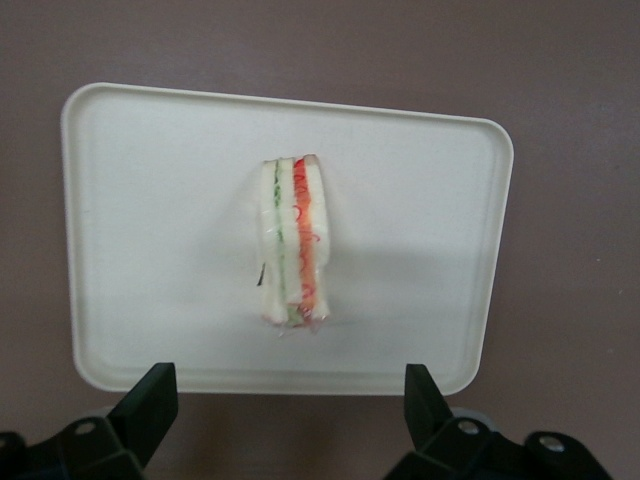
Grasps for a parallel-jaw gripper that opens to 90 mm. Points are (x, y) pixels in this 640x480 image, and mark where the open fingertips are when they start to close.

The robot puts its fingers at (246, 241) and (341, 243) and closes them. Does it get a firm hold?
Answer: Yes

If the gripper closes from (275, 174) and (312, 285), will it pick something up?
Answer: No

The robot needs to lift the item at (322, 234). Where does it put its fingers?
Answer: [[247, 235], [341, 232]]

